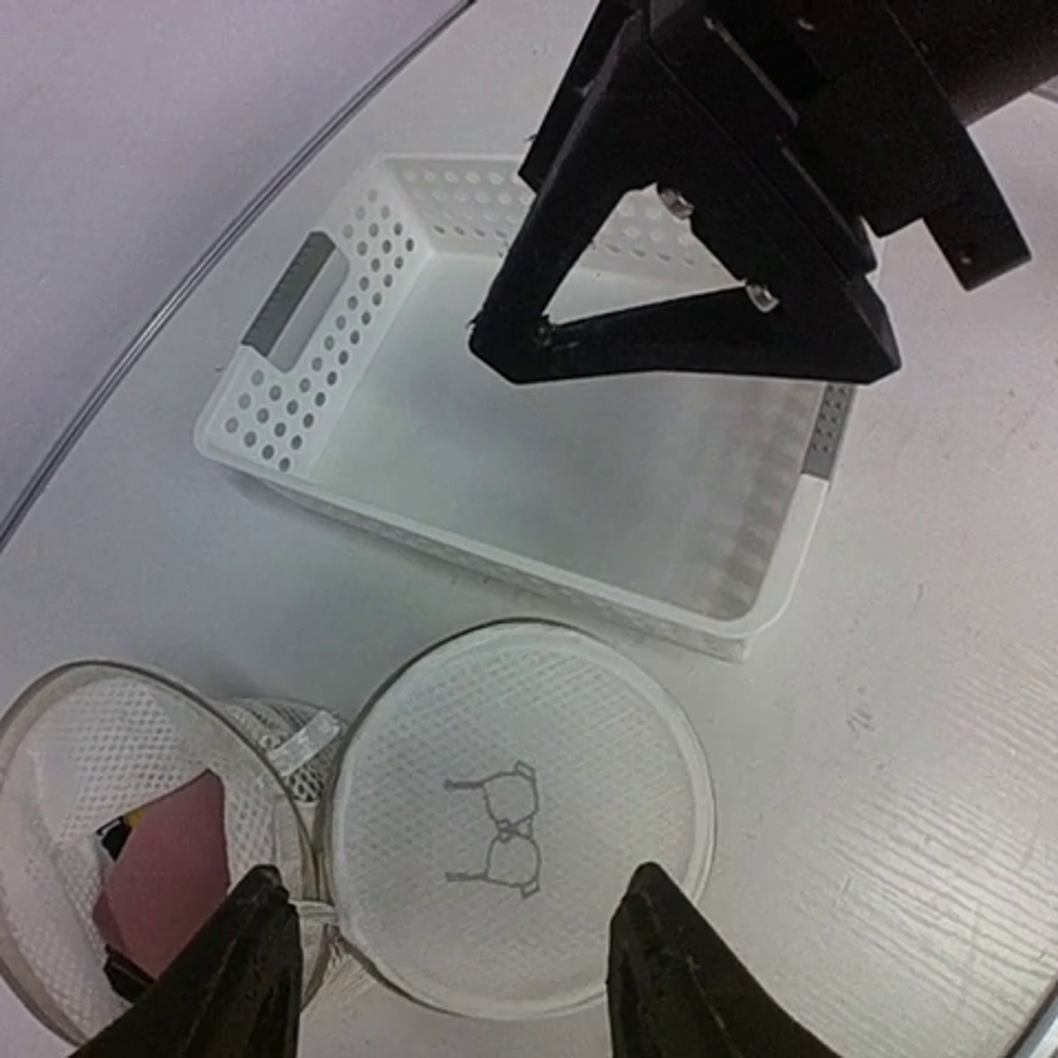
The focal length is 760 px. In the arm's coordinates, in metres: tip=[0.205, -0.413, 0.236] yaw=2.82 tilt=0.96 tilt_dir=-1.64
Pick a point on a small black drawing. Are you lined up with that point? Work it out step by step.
Small black drawing: pixel (510, 792)
Going straight down, the gripper lands at: (648, 874)
Error right in the picture ≈ -0.049 m
Error up in the picture ≈ 0.036 m
Picture right, in the arm's axes = (cos(yaw), sin(yaw)) = (cos(2.82), sin(2.82)) = (-0.949, 0.316)
Picture up, in the arm's axes = (-sin(yaw), cos(yaw)) = (-0.316, -0.949)
Move = error right * picture right + error up * picture up = -0.049 * (-0.949, 0.316) + 0.036 * (-0.316, -0.949) = (0.035, -0.050) m
Target = tip + move = (0.205, -0.413) + (0.035, -0.050) = (0.240, -0.463) m
Distance to move = sqrt(0.035^2 + (-0.050)^2) = 0.061 m
Lined up (within 0.02 m)? 0.061 >= 0.02, so no
